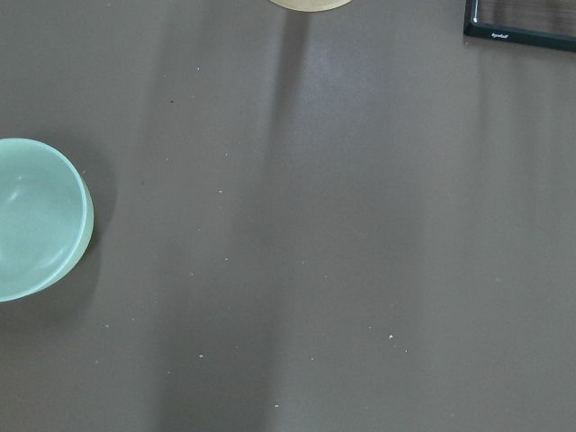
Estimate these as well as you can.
depth reading for the spot at pixel (517, 207) (cm): 39
viewer distance to the spot at pixel (91, 71) (cm): 42
spatial distance the spot at pixel (292, 355) to the spot at pixel (517, 207) (cm): 25
the spot at pixel (134, 346) distance from the spot at pixel (99, 166) (cm): 17
